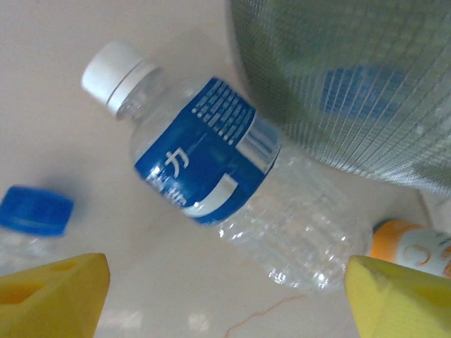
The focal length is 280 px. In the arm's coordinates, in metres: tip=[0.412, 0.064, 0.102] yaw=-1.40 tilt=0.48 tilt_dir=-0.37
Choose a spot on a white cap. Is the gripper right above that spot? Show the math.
White cap: at (118, 67)
Spot straight below the gripper: (192, 213)
Offset right in the picture ≈ -0.039 m
Offset up in the picture ≈ 0.077 m
Picture right, in the arm's axes = (cos(yaw), sin(yaw)) = (cos(-1.40), sin(-1.40)) = (0.170, -0.985)
Picture up, in the arm's axes = (-sin(yaw), cos(yaw)) = (0.985, 0.170)
Move = offset right × picture right + offset up × picture up = -0.039 × (0.170, -0.985) + 0.077 × (0.985, 0.170) = (0.069, 0.052) m
Goal = tip + move = (0.412, 0.064) + (0.069, 0.052) = (0.481, 0.116) m
Distance to move = √(0.069² + 0.052²) = 0.086 m
Lined up (within 0.02 m)? 0.086 ≥ 0.02, so no
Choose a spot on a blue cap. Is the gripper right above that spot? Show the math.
Blue cap: at (30, 210)
Spot straight below the gripper: (192, 213)
Offset right in the picture ≈ -0.079 m
Offset up in the picture ≈ 0.013 m
Picture right, in the arm's axes = (cos(yaw), sin(yaw)) = (cos(-1.40), sin(-1.40)) = (0.170, -0.985)
Picture up, in the arm's axes = (-sin(yaw), cos(yaw)) = (0.985, 0.170)
Move = offset right × picture right + offset up × picture up = -0.079 × (0.170, -0.985) + 0.013 × (0.985, 0.170) = (-0.001, 0.080) m
Goal = tip + move = (0.412, 0.064) + (-0.001, 0.080) = (0.411, 0.144) m
Distance to move = √((-0.001)² + 0.080²) = 0.080 m
Lined up (within 0.02 m)? 0.080 ≥ 0.02, so no
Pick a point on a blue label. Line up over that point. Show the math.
Blue label: at (207, 163)
Spot straight below the gripper: (192, 213)
Offset right in the picture ≈ -0.003 m
Offset up in the picture ≈ 0.035 m
Picture right, in the arm's axes = (cos(yaw), sin(yaw)) = (cos(-1.40), sin(-1.40)) = (0.170, -0.985)
Picture up, in the arm's axes = (-sin(yaw), cos(yaw)) = (0.985, 0.170)
Move = offset right × picture right + offset up × picture up = -0.003 × (0.170, -0.985) + 0.035 × (0.985, 0.170) = (0.034, 0.009) m
Goal = tip + move = (0.412, 0.064) + (0.034, 0.009) = (0.446, 0.073) m
Distance to move = √(0.034² + 0.009²) = 0.035 m
Lined up to begin with (within 0.02 m)? 0.035 ≥ 0.02, so no
